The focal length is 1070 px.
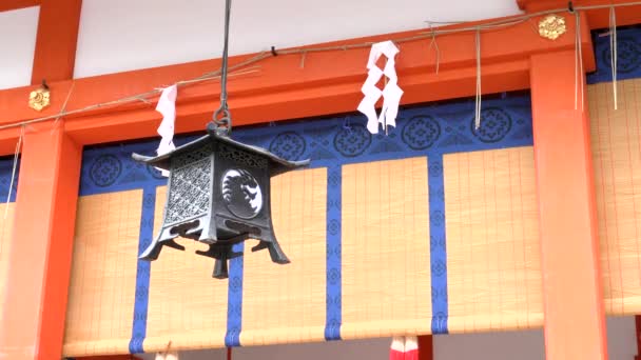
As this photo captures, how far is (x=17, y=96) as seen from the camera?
5355 mm

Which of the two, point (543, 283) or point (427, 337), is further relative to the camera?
point (427, 337)

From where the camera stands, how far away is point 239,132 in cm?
517

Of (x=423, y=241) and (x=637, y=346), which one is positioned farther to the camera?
(x=637, y=346)

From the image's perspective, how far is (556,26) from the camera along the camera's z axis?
4.48m

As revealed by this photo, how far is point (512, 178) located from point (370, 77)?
0.75 meters

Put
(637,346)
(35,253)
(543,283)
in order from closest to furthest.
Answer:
1. (543,283)
2. (35,253)
3. (637,346)

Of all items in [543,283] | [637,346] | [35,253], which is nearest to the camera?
[543,283]

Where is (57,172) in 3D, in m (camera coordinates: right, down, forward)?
(-1.27, -0.04, 5.16)

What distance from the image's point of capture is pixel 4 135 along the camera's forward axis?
532 cm

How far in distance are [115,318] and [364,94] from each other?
5.20ft

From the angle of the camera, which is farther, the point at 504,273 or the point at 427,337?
the point at 427,337

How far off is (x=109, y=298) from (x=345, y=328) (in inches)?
47.8

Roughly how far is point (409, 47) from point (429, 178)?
1.91 feet

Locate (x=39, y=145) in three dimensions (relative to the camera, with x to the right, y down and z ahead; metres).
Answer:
(-1.38, -0.17, 5.23)

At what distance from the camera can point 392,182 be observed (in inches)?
188

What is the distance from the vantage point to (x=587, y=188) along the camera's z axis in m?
4.22

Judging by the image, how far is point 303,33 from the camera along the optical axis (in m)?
4.99

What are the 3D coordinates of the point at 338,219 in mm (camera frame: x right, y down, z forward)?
(83, 178, 4801)

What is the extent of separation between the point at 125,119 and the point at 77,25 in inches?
26.1

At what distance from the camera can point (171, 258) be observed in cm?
503

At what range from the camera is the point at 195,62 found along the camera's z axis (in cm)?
504

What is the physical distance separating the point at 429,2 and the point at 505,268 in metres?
1.25
